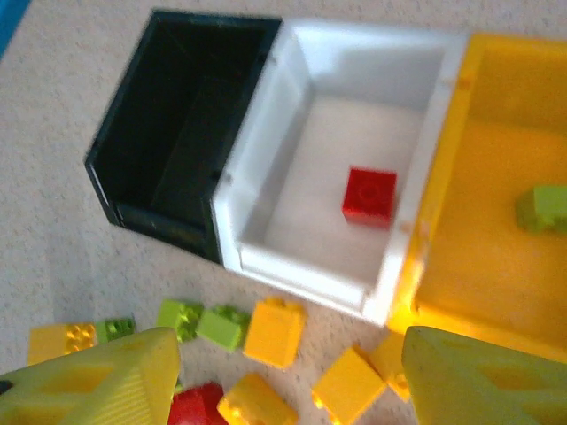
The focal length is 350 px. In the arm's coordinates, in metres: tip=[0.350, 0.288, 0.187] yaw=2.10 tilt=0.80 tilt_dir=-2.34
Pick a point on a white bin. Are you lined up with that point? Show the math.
White bin: at (258, 159)
Where the gripper would land if lowered straight down: (353, 330)
Offset right in the picture: about -0.053 m
Offset up in the picture: about 0.116 m
Picture right, in the arm's axes = (cos(yaw), sin(yaw)) = (cos(2.10), sin(2.10)) = (-0.505, 0.863)
Picture up, in the arm's axes = (-sin(yaw), cos(yaw)) = (-0.863, -0.505)
Move = offset right * picture right + offset up * picture up = -0.053 * (-0.505, 0.863) + 0.116 * (-0.863, -0.505) = (-0.073, -0.104) m
New position = tip + move = (0.350, 0.288) + (-0.073, -0.104) = (0.277, 0.184) m
Distance to move = sqrt((-0.073)^2 + (-0.104)^2) = 0.127 m
Lined up (within 0.02 m)? 0.127 >= 0.02, so no
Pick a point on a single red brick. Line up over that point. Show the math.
Single red brick: at (370, 194)
Where the gripper would land if lowered straight down: (353, 330)
Offset right in the picture: about 0.021 m
Offset up in the picture: about 0.087 m
Picture right, in the arm's axes = (cos(yaw), sin(yaw)) = (cos(2.10), sin(2.10)) = (-0.505, 0.863)
Picture up, in the arm's axes = (-sin(yaw), cos(yaw)) = (-0.863, -0.505)
Move = offset right * picture right + offset up * picture up = 0.021 * (-0.505, 0.863) + 0.087 * (-0.863, -0.505) = (-0.086, -0.026) m
New position = tip + move = (0.350, 0.288) + (-0.086, -0.026) = (0.264, 0.262) m
Distance to move = sqrt((-0.086)^2 + (-0.026)^2) = 0.090 m
Lined up before moving (within 0.02 m)? 0.090 >= 0.02, so no
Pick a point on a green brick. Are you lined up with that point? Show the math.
Green brick: at (542, 208)
Where the gripper would land if lowered straight down: (353, 330)
Offset right in the picture: about 0.122 m
Offset up in the picture: about 0.070 m
Picture right, in the arm's axes = (cos(yaw), sin(yaw)) = (cos(2.10), sin(2.10)) = (-0.505, 0.863)
Picture up, in the arm's axes = (-sin(yaw), cos(yaw)) = (-0.863, -0.505)
Move = offset right * picture right + offset up * picture up = 0.122 * (-0.505, 0.863) + 0.070 * (-0.863, -0.505) = (-0.122, 0.070) m
New position = tip + move = (0.350, 0.288) + (-0.122, 0.070) = (0.228, 0.358) m
Distance to move = sqrt((-0.122)^2 + 0.070^2) = 0.141 m
Lined up (within 0.02 m)? 0.141 >= 0.02, so no
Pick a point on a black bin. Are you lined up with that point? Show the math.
Black bin: at (178, 114)
Where the gripper would land if lowered straight down: (353, 330)
Offset right in the picture: about -0.151 m
Offset up in the picture: about 0.197 m
Picture right, in the arm's axes = (cos(yaw), sin(yaw)) = (cos(2.10), sin(2.10)) = (-0.505, 0.863)
Picture up, in the arm's axes = (-sin(yaw), cos(yaw)) = (-0.863, -0.505)
Move = offset right * picture right + offset up * picture up = -0.151 * (-0.505, 0.863) + 0.197 * (-0.863, -0.505) = (-0.094, -0.230) m
New position = tip + move = (0.350, 0.288) + (-0.094, -0.230) = (0.256, 0.058) m
Distance to move = sqrt((-0.094)^2 + (-0.230)^2) = 0.248 m
Lined up (within 0.02 m)? 0.248 >= 0.02, so no
